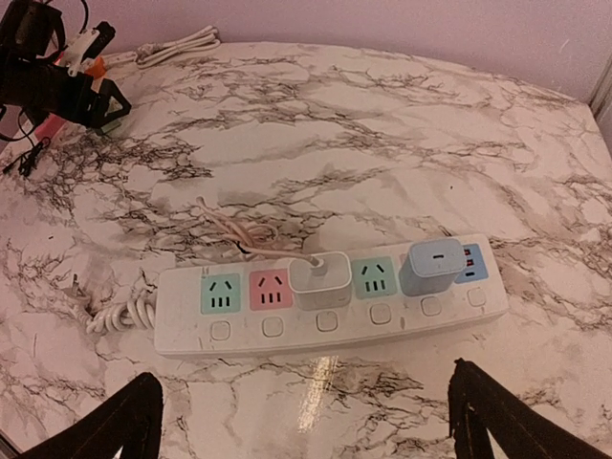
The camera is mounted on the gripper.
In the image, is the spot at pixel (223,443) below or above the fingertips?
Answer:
below
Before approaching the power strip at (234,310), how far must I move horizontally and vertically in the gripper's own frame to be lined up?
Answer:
left 5.1 centimeters / down 8.3 centimeters
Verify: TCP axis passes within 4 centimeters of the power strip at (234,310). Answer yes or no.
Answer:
no
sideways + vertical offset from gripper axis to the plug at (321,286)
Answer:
right 1.5 centimeters / down 4.2 centimeters
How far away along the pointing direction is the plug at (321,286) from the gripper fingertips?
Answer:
11.5 centimeters
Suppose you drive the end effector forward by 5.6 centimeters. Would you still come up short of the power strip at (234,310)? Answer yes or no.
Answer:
yes
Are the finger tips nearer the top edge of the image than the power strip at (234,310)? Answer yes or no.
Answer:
no
